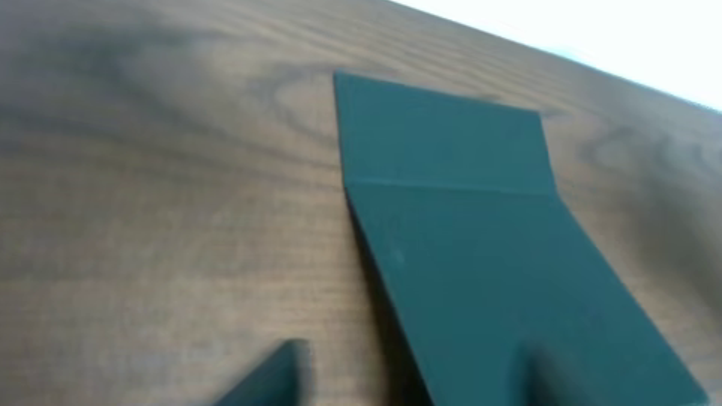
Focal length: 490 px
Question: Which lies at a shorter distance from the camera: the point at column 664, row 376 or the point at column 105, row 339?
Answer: point at column 105, row 339

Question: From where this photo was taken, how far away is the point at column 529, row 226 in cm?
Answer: 35.3

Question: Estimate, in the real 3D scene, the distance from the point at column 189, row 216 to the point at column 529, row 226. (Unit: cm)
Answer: 23.3

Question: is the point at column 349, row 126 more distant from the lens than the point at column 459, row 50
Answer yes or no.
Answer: no

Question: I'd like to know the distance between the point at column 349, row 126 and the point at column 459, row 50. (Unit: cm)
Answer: 14.2

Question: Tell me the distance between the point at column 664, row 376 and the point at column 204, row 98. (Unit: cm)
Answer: 32.9

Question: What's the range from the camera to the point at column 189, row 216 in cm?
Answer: 25.8

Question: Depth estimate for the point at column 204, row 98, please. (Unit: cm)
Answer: 28.0

